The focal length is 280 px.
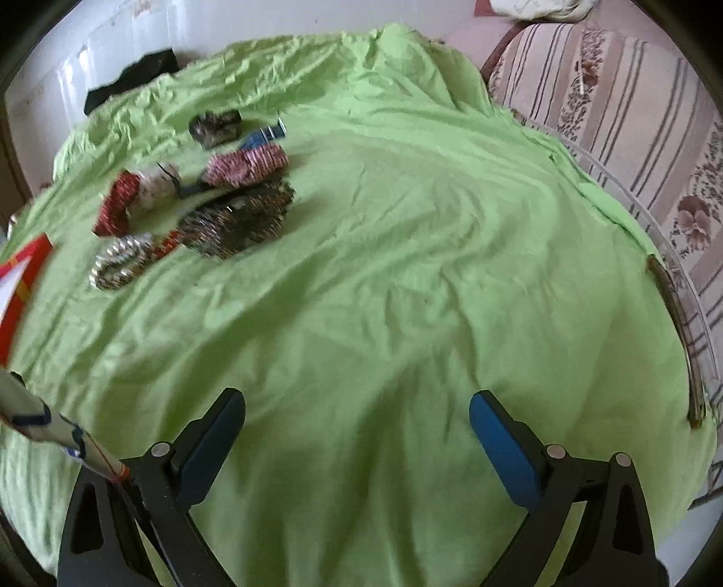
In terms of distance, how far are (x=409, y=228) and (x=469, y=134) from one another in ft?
0.808

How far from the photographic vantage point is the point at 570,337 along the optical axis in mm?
139

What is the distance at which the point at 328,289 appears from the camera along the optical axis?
0.169 metres

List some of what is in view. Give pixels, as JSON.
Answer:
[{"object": "striped floral sofa", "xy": [633, 136]}]

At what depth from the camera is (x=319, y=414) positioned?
0.392 feet

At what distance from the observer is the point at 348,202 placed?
230 mm

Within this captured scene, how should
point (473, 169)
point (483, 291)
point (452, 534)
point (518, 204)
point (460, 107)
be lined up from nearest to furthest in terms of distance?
point (452, 534) → point (483, 291) → point (518, 204) → point (473, 169) → point (460, 107)

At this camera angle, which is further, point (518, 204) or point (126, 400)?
point (518, 204)

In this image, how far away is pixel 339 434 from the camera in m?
0.113

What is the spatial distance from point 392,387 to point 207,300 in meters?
0.130

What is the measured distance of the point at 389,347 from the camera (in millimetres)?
143

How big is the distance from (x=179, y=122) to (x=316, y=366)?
58.7 cm

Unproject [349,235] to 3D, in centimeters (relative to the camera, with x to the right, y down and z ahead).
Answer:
(-0.5, -5.7, 20.1)

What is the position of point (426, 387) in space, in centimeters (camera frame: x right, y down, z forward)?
(3.3, 3.7, 12.7)

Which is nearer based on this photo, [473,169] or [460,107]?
[473,169]

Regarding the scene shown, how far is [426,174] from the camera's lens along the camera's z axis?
0.260 meters

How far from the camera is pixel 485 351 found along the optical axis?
0.456ft

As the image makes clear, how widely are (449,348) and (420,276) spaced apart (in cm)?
5.5
